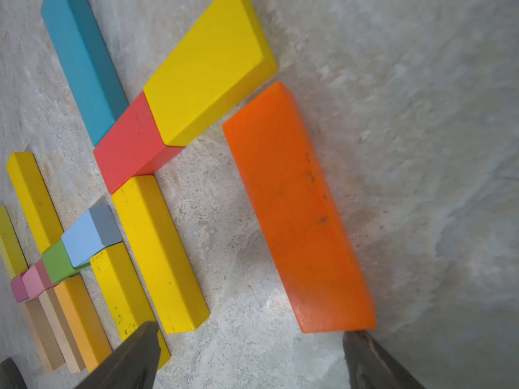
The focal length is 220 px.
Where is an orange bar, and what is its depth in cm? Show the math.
Location: (296, 208)
Opposite edges: (253, 100), (343, 330)
Size in pixels = √((343 − 253)² + (330 − 100)²) = 247 px
Real size ≈ 8.9 cm
Distance from the camera = focal length × real size / size in pixels = 220 × 8.9 / 247 = 7.9 cm
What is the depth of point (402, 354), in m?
0.088
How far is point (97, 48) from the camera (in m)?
0.134
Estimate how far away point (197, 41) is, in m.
0.091
